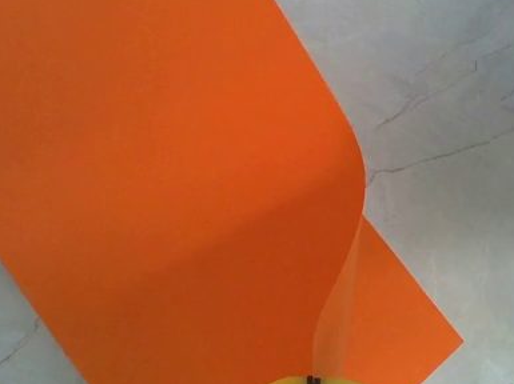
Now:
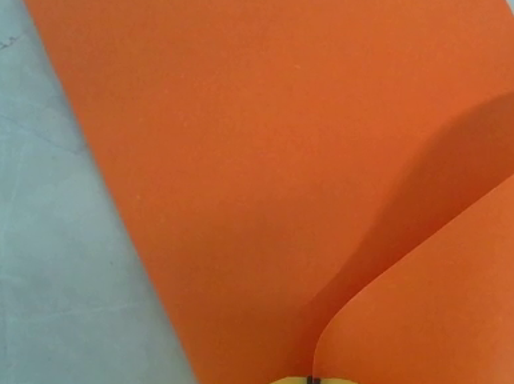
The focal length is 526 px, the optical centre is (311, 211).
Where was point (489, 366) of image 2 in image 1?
[207, 255]
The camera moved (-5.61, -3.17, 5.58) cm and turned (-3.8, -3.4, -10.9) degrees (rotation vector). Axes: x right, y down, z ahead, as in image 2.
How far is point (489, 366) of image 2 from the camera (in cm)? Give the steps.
Same point in image 1: (207, 255)
Lens distortion: small
Corrected for the turn = (207, 255) rotated by (3.8, 3.4, 10.9) degrees = (236, 203)
Parallax in x = 236 - 489 = -253 px
Pixels from centre = 236 - 311 = -75 px
Depth = (focal length · move right - pixels from centre · move ahead) / parallax = (526 · (-5.61) - (-75) · 5.58) / (-253) = (-2950.86 - (-418.5)) / (-253) = -2532.36 / (-253) = 10.0 cm
